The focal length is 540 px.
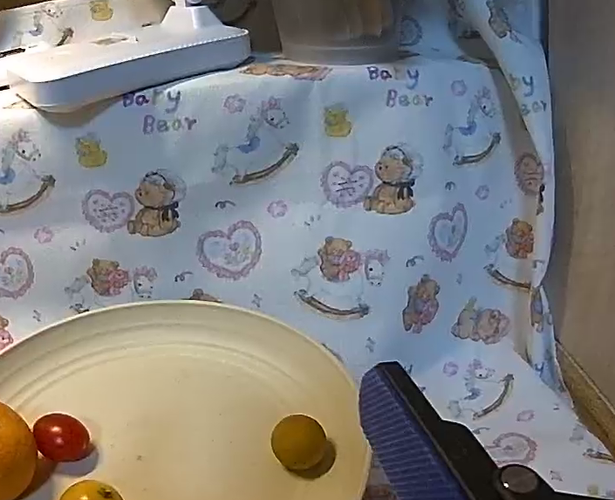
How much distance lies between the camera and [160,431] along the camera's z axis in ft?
0.78

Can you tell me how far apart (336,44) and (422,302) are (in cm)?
15.3

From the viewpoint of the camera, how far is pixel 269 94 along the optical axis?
0.27 m

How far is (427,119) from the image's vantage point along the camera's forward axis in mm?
291

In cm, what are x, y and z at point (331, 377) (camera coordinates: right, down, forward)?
(1.3, 6.0, 24.9)

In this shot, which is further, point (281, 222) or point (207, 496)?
point (281, 222)

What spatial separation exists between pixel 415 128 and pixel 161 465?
0.22m

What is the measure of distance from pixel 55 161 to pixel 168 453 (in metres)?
0.16

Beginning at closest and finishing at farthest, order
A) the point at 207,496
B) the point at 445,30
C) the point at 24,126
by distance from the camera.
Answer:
the point at 207,496 → the point at 24,126 → the point at 445,30

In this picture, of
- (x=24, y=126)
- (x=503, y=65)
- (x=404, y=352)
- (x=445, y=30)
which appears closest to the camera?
(x=24, y=126)

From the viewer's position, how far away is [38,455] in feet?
0.70

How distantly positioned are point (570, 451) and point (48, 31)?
41.4 cm

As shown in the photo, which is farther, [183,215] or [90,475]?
[183,215]

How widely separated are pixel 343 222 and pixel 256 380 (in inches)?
3.84

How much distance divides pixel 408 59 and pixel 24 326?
28.1cm

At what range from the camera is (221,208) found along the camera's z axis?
29.2 cm

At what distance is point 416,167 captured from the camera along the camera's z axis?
0.967ft

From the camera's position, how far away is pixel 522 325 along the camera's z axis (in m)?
0.33

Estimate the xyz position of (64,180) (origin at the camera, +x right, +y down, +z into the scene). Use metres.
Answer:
(-0.127, -0.037, 0.260)

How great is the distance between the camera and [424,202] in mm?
300

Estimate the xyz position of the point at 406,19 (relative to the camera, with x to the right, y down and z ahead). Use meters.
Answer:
(0.072, -0.149, 0.330)

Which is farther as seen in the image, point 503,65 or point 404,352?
point 404,352

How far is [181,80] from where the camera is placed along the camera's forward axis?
0.27 meters
